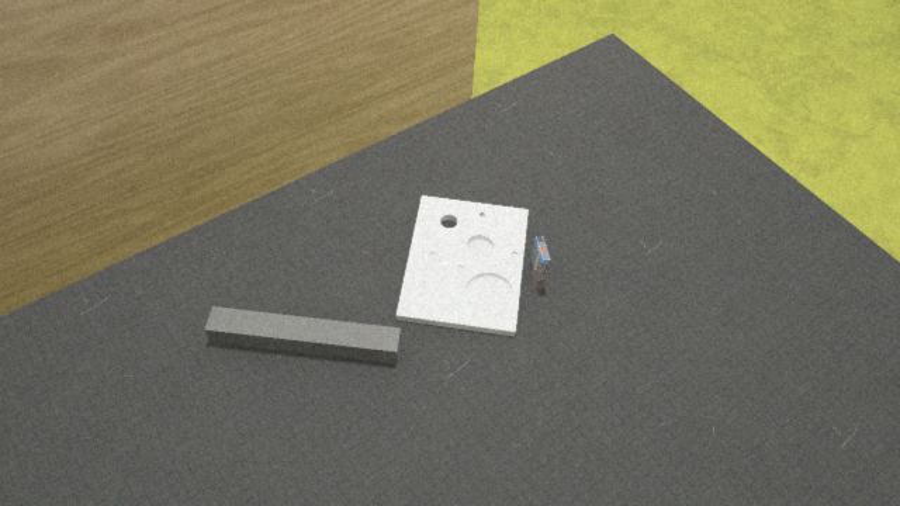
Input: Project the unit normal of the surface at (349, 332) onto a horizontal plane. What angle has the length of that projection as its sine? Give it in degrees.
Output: About 0 degrees
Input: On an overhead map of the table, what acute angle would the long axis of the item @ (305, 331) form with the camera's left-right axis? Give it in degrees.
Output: About 6 degrees
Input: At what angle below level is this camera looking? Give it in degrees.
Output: About 54 degrees
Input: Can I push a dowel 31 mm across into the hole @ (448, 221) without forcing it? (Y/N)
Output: N
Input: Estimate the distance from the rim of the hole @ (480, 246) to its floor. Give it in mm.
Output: About 7 mm
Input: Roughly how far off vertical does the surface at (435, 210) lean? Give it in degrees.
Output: About 89 degrees
